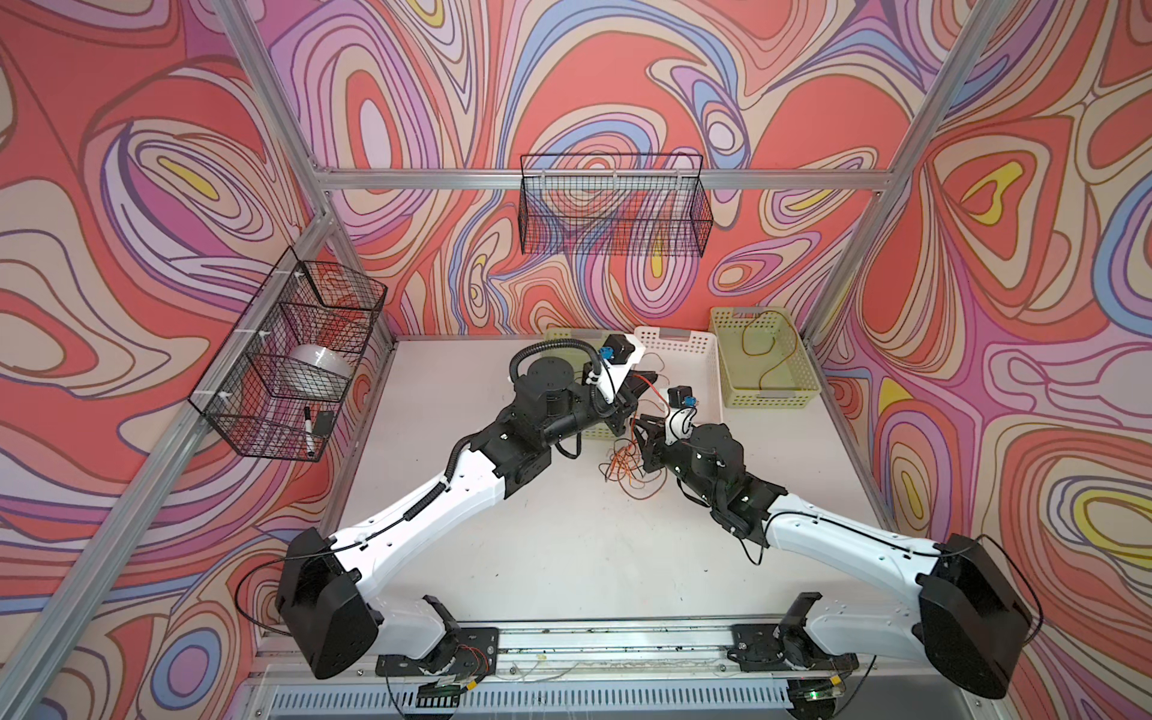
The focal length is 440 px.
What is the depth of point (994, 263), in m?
0.719
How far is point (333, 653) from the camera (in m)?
0.412
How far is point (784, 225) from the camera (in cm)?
104.8
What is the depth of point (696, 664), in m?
0.736
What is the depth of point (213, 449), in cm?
67.1
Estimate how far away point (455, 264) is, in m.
1.104
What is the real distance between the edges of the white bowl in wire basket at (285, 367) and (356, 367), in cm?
10.2
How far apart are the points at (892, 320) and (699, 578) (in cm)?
68.3
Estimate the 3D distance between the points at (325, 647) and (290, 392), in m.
0.502
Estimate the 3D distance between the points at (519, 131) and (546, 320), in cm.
48.7
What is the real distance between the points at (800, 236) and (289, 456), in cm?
116.0
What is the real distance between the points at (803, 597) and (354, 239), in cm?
116.3
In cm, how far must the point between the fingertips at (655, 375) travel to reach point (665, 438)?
10.8
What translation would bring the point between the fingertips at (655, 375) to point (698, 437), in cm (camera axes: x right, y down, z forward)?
5.2, 8.7, -5.0
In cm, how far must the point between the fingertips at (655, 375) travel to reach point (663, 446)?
12.2
